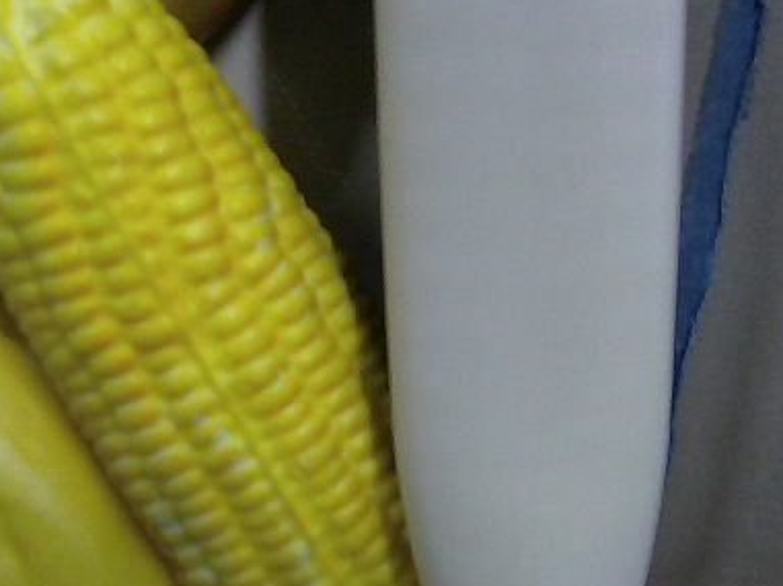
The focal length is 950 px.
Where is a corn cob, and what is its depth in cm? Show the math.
Pixel: (161, 264)
Edge pixels: (44, 367), (306, 208)
Size in pixels = sqrt((306 - 44)**2 + (367 - 208)**2) = 306 px
Real size ~ 4.3 cm
Depth = focal length * real size / size in pixels = 950 * 4.3 / 306 = 13.3 cm
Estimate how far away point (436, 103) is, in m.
0.110
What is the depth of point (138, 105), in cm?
12.3
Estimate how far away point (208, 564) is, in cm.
13.8
